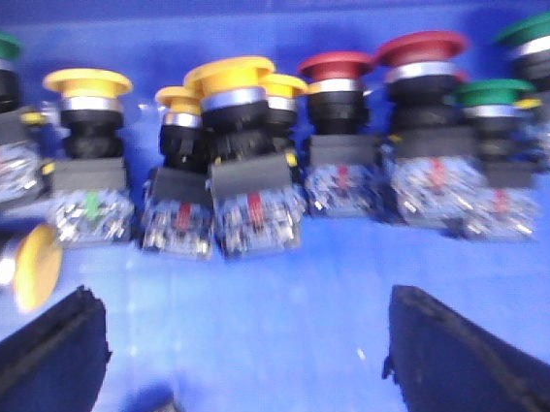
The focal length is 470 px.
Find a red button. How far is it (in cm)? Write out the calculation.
Position in the image: (427, 46)
Edges: (419, 32), (423, 60)
Span in pixels = sqrt((423 - 419)^2 + (60 - 32)^2) = 28 px
Actual span ≈ 1.1 cm
Depth = focal length * actual span / span in pixels = 470 * 1.1 / 28 = 18.5 cm
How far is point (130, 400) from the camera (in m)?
0.232
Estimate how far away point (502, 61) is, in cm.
25.3
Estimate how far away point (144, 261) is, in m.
0.239
